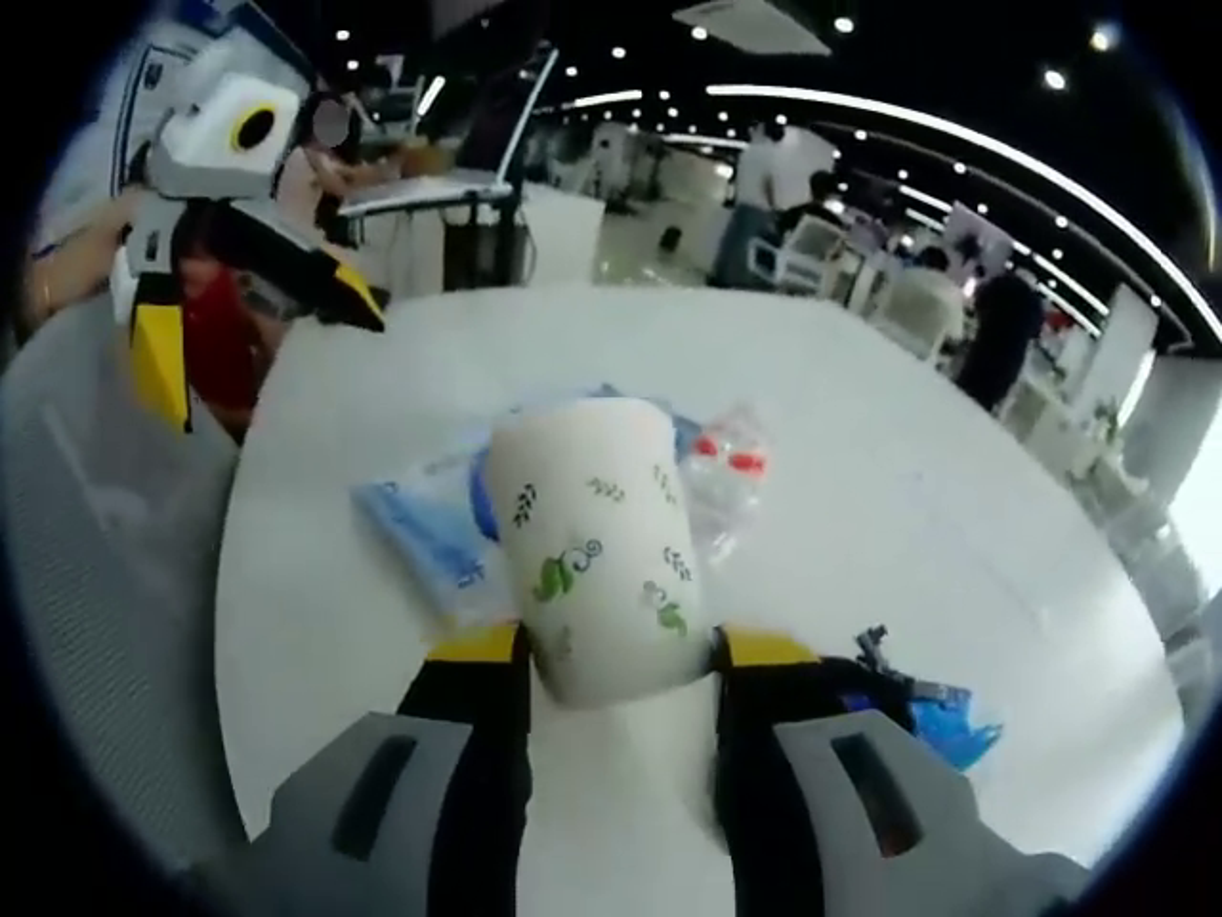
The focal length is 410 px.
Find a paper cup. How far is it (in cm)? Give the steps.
Pixel: (583, 478)
Edge pixels: (510, 570), (688, 532)
Size in pixels = sqrt((688 - 510)**2 + (570 - 532)**2) = 182 px
True size ~ 4.9 cm
Depth = focal length * true size / size in pixels = 410 * 4.9 / 182 = 11.0 cm
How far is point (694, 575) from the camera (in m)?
0.105
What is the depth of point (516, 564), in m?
0.103
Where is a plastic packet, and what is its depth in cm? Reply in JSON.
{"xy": [722, 469], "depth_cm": 21.8}
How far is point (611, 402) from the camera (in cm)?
11.2
